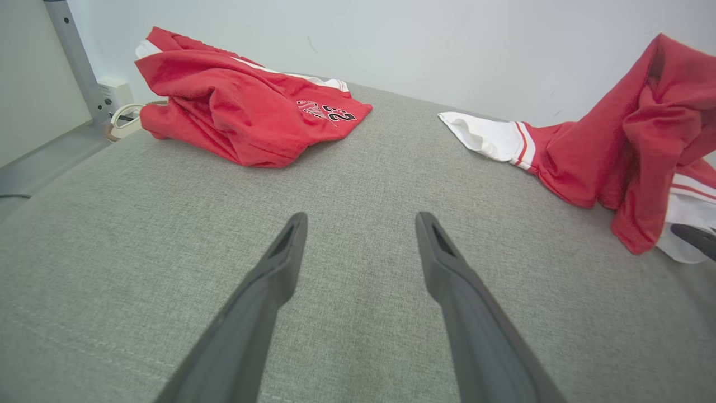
Out of the surface at (x=481, y=158) and the surface at (x=413, y=196), which is closer in? Format: JSON
=> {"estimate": "surface at (x=413, y=196)"}
What distance separates the surface at (x=278, y=134) from the camera? (Unit: cm) Format: JSON
=> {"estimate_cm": 22.5}
the camera and the surface at (x=466, y=179) more than 10 centimeters apart? Format: JSON
=> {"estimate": true}
Can you tell if the surface at (x=476, y=201) is closer to the camera than the surface at (x=223, y=224)? Format: JSON
=> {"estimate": false}
How far away does the surface at (x=203, y=246) sit from the point where this was shot? (Unit: cm) Format: JSON
=> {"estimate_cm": 18.5}
